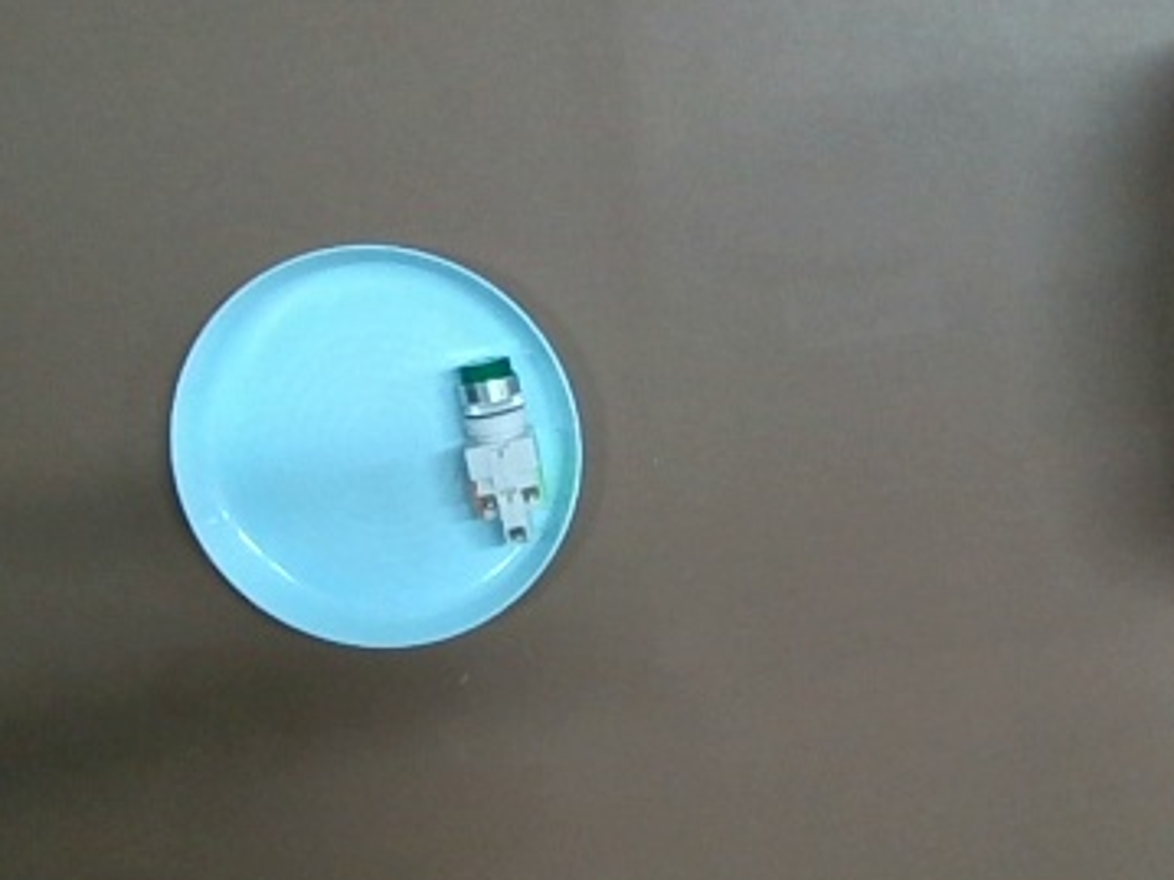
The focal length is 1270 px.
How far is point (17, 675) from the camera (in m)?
0.61
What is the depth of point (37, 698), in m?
0.61
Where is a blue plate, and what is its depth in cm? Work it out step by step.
Location: (315, 400)
Edge pixels: (171, 446), (580, 446)
Span in the image = 580 - 171 = 409 px
Real span ≈ 18.5 cm
Depth = focal length × real span / span in the image = 1270 × 18.5 / 409 = 57.4 cm
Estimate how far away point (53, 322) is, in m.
0.57
